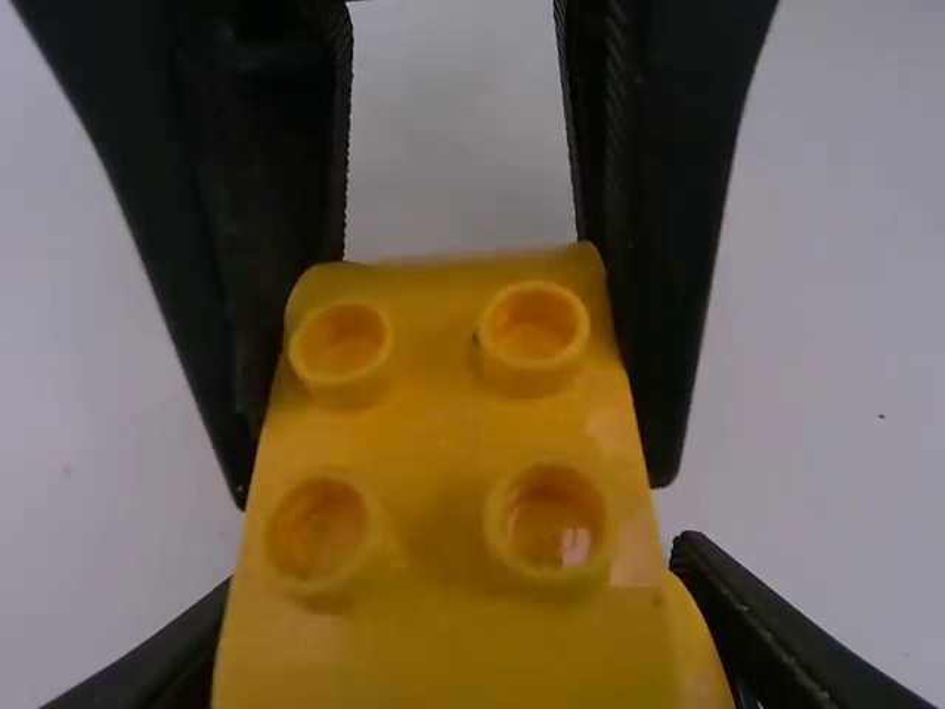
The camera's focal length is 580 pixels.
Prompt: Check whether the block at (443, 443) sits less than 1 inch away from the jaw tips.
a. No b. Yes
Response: a. No

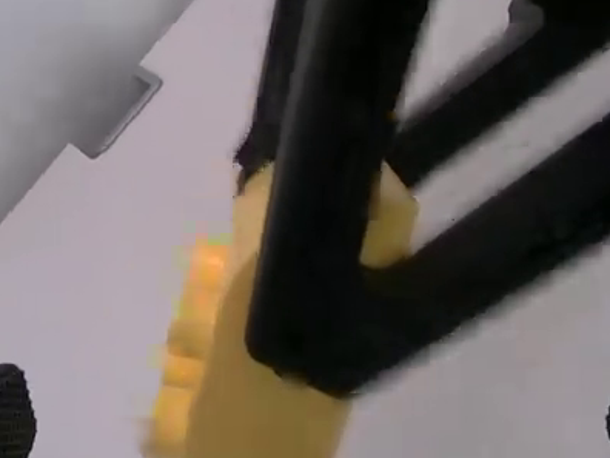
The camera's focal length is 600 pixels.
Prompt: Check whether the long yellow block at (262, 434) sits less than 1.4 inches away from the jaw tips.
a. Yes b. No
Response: a. Yes

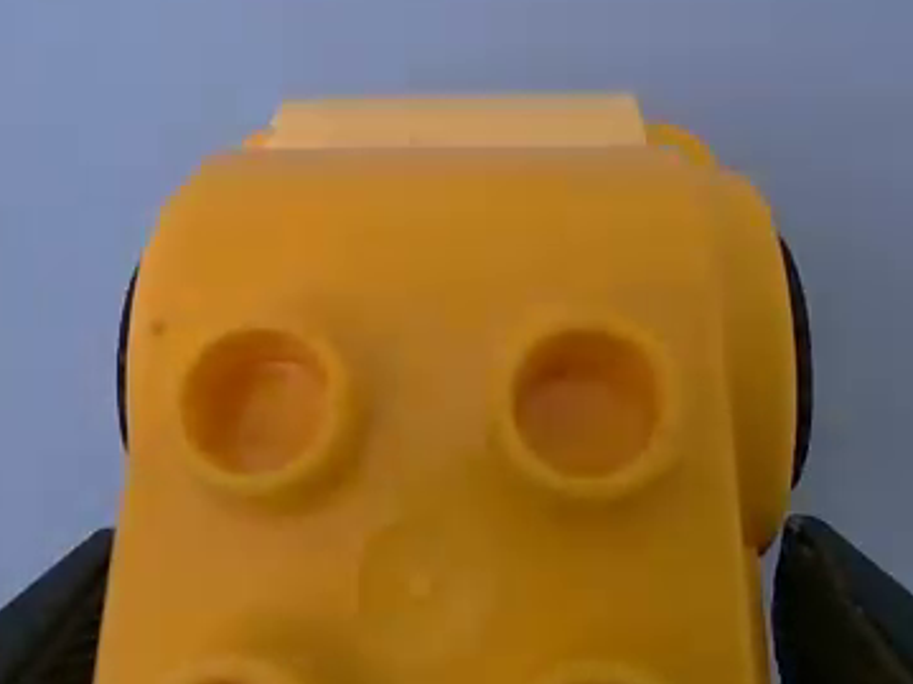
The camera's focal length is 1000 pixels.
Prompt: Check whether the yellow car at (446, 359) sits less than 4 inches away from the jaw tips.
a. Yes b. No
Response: a. Yes

